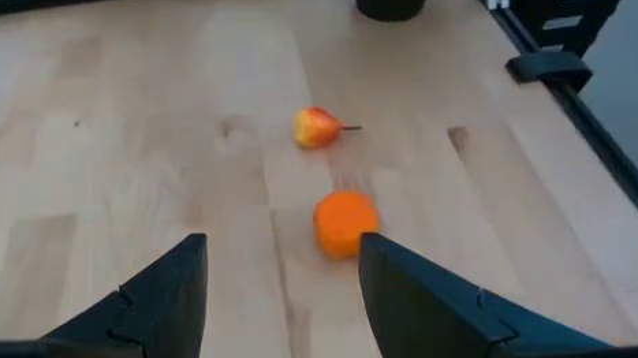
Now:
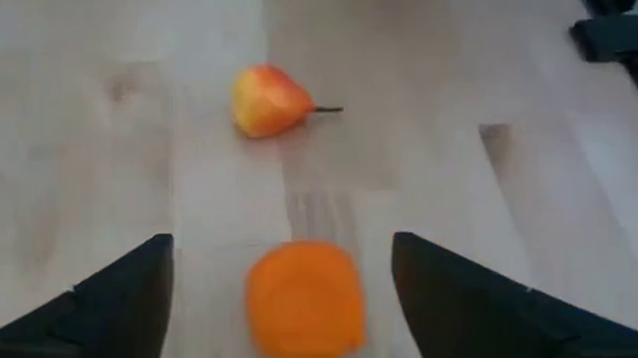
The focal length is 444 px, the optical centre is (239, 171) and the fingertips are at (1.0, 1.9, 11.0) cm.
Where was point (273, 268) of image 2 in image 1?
[326, 207]
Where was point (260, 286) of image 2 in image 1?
[320, 217]
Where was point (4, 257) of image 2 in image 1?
[176, 223]
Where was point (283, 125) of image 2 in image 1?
[326, 139]
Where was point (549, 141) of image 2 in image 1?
[494, 134]
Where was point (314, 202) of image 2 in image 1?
[349, 179]
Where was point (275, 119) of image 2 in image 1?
[321, 137]
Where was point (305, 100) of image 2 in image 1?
[337, 124]
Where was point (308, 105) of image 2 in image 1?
[339, 127]
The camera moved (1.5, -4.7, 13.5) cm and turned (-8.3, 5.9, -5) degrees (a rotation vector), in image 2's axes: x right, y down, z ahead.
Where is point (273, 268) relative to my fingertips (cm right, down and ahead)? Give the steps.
In image 1: (326, 207)
Lens distortion: small
Without the rotation = (326, 207) rotated by (8.3, -5.9, 5) degrees = (279, 148)
Shift in y = 148 - 268 = -120 px
Pixels from centre = 148 - 171 = -23 px
Depth = (focal length · move down - pixels from centre · move ahead) / shift = (444 · (-4.7) - (-23) · 13.5) / (-120) = (-2086.8 - (-310.5)) / (-120) = -1776.3 / (-120) = 14.8 cm
Right of the camera = (x - centre x) · depth / focal length = (273 - 239) · 14.8 / 444 = 1.1 cm
Down from the camera = (y - centre y) · depth / focal length = (268 - 171) · 14.8 / 444 = 3.2 cm
From the fingertips = (right, down, depth) - fingertips = (1.1, 3.2, 14.8) - (1.0, 1.9, 11.0) = (0.1, 1.3, 3.8) cm
Between the fingers? no
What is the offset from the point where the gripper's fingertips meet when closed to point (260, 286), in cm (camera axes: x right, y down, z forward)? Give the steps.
In image 1: (320, 217)
Lens distortion: small
Without the rotation = (320, 217) rotated by (8.3, -5.9, 5) degrees = (272, 157)
Shift in y = 157 - 286 = -129 px
Pixels from centre = 157 - 171 = -14 px
Depth = (focal length · move down - pixels from centre · move ahead) / shift = (444 · (-4.7) - (-14) · 13.5) / (-129) = (-2086.8 - (-189)) / (-129) = -1897.8 / (-129) = 14.7 cm
Right of the camera = (x - centre x) · depth / focal length = (260 - 239) · 14.7 / 444 = 0.7 cm
Down from the camera = (y - centre y) · depth / focal length = (286 - 171) · 14.7 / 444 = 3.8 cm
From the fingertips = (right, down, depth) - fingertips = (0.7, 3.8, 14.7) - (1.0, 1.9, 11.0) = (-0.3, 1.9, 3.7) cm
Between the fingers? no
